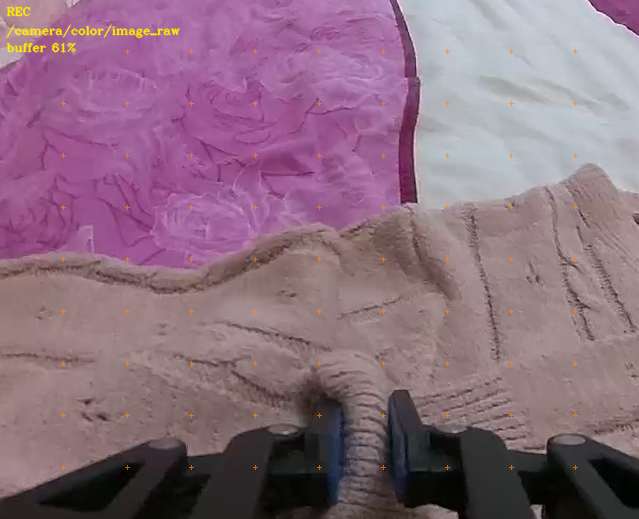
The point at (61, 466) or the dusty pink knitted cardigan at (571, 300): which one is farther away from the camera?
the dusty pink knitted cardigan at (571, 300)
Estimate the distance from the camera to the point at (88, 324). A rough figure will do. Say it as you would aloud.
nineteen centimetres
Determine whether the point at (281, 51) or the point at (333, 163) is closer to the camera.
the point at (333, 163)
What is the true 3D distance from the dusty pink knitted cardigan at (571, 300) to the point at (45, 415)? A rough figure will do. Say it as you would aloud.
twenty centimetres
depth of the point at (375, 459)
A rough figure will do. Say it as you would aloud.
thirteen centimetres
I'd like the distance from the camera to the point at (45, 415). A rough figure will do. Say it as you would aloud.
thirteen centimetres
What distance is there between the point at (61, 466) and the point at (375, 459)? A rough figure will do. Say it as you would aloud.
eight centimetres
